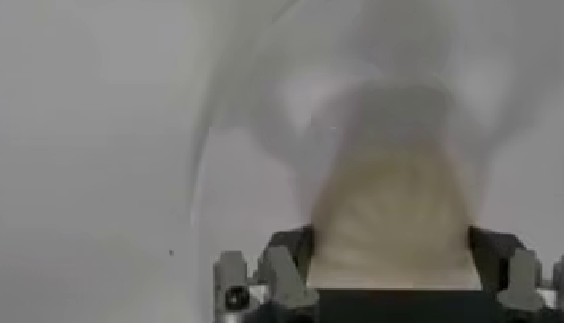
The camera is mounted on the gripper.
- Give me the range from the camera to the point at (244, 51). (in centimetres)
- Maybe 26.7 centimetres.
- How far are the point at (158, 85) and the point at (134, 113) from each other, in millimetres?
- My estimate is 19 millimetres.
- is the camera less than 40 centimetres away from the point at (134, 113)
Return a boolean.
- True
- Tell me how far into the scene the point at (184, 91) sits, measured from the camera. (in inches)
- That's 10.8 inches.
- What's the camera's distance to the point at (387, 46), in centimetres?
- 25.0 centimetres or so.
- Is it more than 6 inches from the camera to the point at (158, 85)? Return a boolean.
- True
